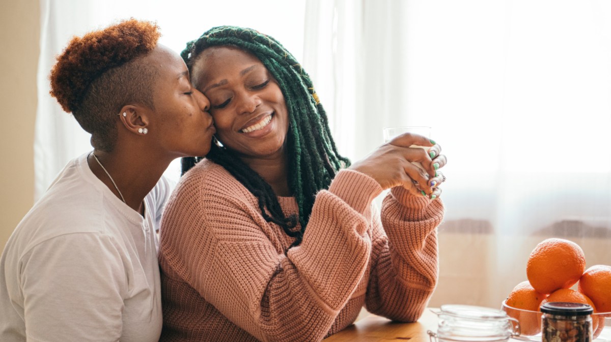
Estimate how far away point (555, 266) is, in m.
1.000
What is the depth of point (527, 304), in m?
1.003
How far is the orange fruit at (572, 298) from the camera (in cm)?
96.5
